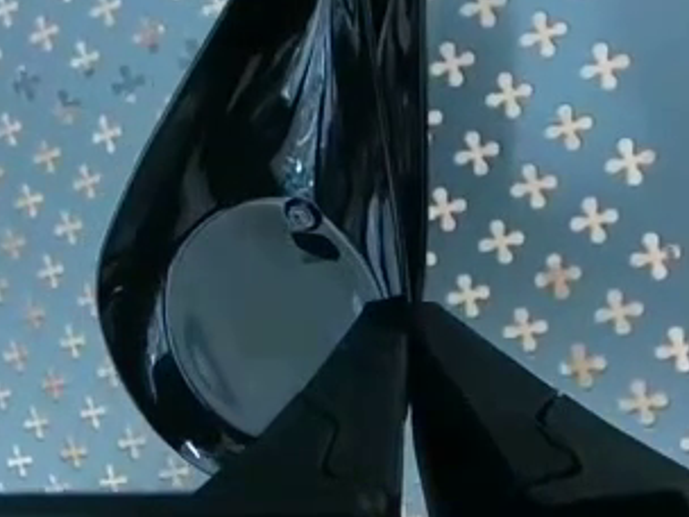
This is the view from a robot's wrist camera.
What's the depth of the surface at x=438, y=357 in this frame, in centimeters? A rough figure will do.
9

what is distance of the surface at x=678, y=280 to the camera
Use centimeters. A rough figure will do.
12

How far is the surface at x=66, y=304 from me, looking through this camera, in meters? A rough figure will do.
0.16

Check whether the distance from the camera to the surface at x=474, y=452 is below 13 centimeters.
Yes.

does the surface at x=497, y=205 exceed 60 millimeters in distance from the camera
Yes.

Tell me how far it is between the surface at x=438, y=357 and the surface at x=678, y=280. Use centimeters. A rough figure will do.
5

